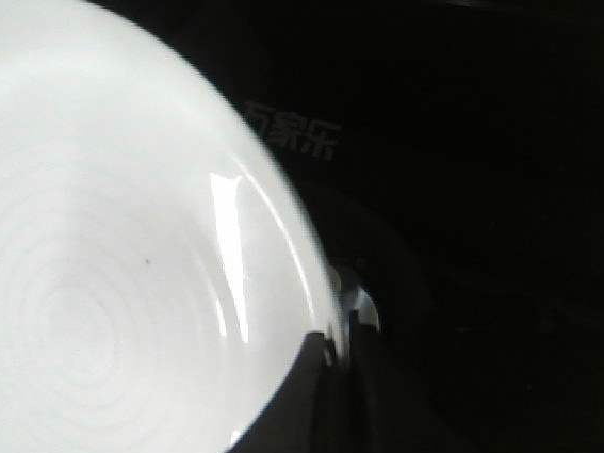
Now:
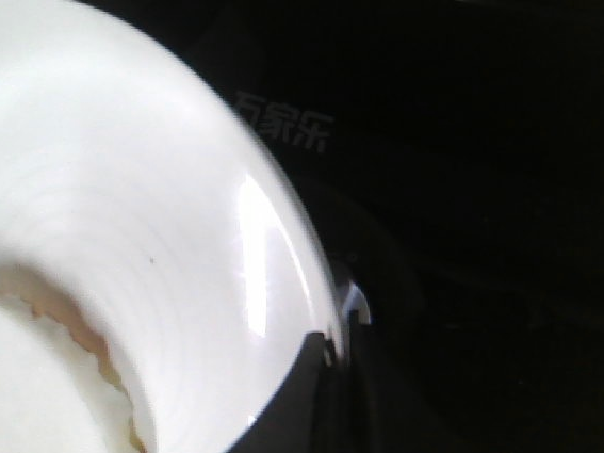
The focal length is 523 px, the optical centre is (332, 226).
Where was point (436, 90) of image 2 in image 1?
[441, 97]
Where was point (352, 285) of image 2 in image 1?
[360, 290]
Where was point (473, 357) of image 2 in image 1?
[481, 361]
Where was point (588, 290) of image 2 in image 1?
[595, 294]
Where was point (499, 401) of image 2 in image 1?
[507, 404]
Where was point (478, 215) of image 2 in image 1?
[485, 221]
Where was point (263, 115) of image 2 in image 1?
[272, 124]
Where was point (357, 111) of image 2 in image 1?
[364, 119]
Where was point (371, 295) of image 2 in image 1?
[379, 300]
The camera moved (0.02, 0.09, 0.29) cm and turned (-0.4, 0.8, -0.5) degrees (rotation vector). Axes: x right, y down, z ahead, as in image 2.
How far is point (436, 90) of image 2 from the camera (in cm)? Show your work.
In image 1: (441, 97)
Lens distortion: small
Without the rotation = (441, 97) rotated by (0.4, -0.8, 0.5) degrees = (435, 94)
Disparity in y = 94 - 90 = 4 px, too small to triangulate
Estimated depth ≈ 19.4 cm
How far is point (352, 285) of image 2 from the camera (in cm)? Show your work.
In image 1: (360, 290)
Lens distortion: small
Without the rotation = (360, 290) rotated by (0.4, -0.8, 0.5) degrees = (352, 286)
Disparity in y = 286 - 285 = 1 px, too small to triangulate
Estimated depth ≈ 17.4 cm
